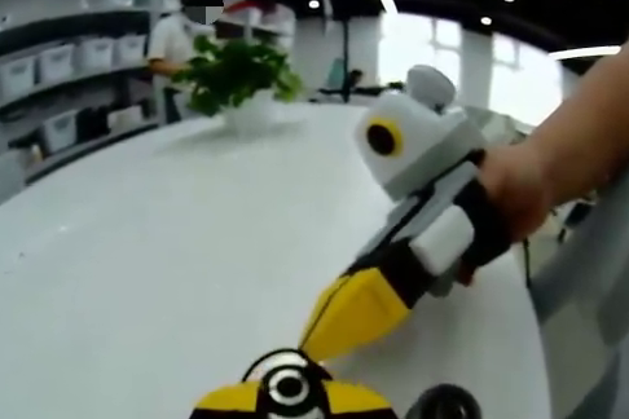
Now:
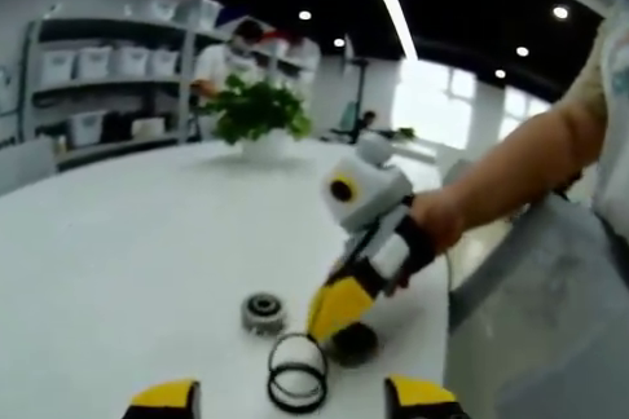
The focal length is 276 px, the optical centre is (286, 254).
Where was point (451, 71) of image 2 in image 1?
[434, 22]
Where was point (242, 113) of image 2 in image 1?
[218, 78]
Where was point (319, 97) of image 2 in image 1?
[300, 61]
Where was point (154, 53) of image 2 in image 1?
[120, 41]
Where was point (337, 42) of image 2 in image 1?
[312, 3]
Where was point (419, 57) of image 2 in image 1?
[400, 10]
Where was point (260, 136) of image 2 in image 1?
[243, 101]
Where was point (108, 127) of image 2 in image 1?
[82, 125]
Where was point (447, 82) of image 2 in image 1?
[431, 33]
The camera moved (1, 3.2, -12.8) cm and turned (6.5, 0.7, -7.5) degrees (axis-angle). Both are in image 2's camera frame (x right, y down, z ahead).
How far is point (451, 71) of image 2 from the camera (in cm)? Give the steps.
Match in image 1: (434, 22)
Lens distortion: too large to triangulate
Estimated depth ≈ 335.1 cm
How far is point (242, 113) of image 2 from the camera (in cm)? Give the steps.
Match in image 1: (218, 78)
Lens distortion: too large to triangulate
Estimated depth ≈ 75.3 cm
